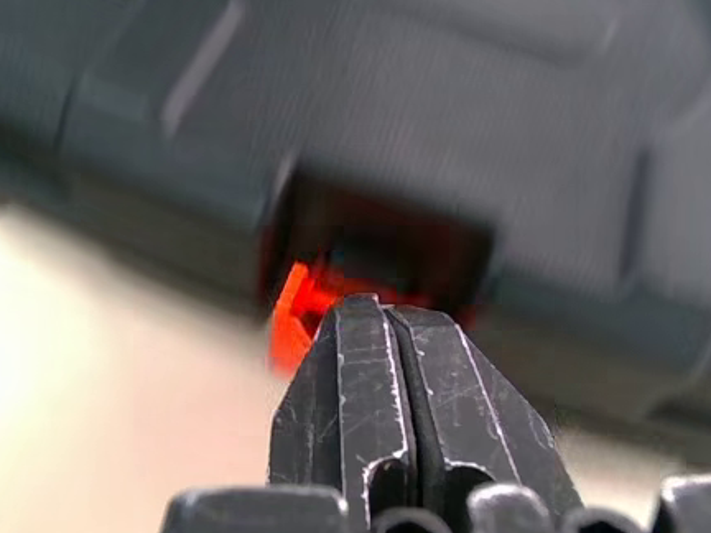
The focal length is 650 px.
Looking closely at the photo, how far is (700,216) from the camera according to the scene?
0.115m

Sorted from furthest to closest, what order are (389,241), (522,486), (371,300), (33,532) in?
(33,532)
(389,241)
(371,300)
(522,486)

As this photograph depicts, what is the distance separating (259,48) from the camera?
12.3cm

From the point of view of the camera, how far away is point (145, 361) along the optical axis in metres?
0.161

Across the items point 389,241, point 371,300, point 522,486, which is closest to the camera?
point 522,486

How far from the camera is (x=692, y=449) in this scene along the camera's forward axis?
137mm

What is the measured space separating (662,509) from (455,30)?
10.2 cm

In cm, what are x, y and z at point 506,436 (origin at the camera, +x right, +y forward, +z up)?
(1.5, 6.5, -1.7)

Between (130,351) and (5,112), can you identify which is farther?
(130,351)

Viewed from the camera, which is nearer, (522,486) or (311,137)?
(522,486)

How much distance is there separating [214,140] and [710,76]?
9.7 cm

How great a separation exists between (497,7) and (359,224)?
55mm

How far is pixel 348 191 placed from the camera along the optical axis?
0.113 metres

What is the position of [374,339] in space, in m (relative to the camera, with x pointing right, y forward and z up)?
(0.002, 0.079, -0.009)

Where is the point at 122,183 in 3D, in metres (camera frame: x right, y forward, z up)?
(-0.041, 0.115, 0.015)

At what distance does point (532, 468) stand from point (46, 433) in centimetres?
12.9

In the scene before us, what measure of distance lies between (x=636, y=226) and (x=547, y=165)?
1.8cm

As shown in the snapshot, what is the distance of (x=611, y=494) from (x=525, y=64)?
0.106 metres

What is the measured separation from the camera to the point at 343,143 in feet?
0.376

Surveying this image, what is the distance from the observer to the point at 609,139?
121 mm

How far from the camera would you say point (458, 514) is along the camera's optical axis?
0.062 metres

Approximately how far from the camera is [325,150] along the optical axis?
0.373 ft
